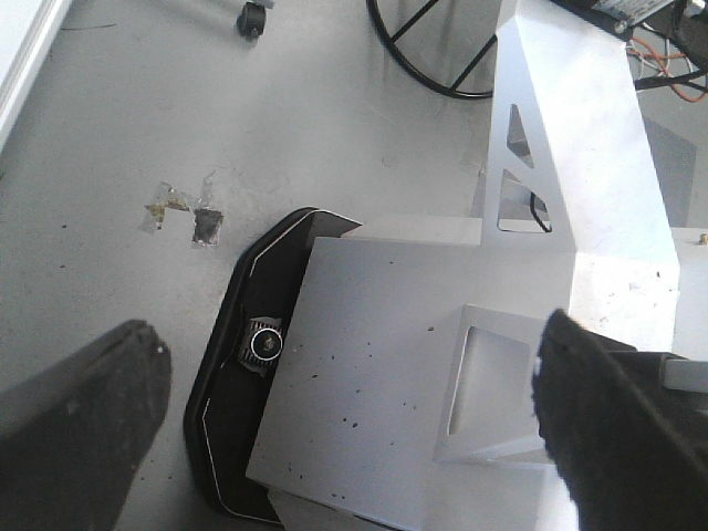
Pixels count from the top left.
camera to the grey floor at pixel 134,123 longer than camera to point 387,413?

Yes

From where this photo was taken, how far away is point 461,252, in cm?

59.9 centimetres

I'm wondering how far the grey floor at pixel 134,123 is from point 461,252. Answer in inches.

25.5 inches

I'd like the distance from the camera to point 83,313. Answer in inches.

34.6 inches

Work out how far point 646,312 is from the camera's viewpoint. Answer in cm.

50.1 centimetres

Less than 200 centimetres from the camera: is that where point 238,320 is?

Yes

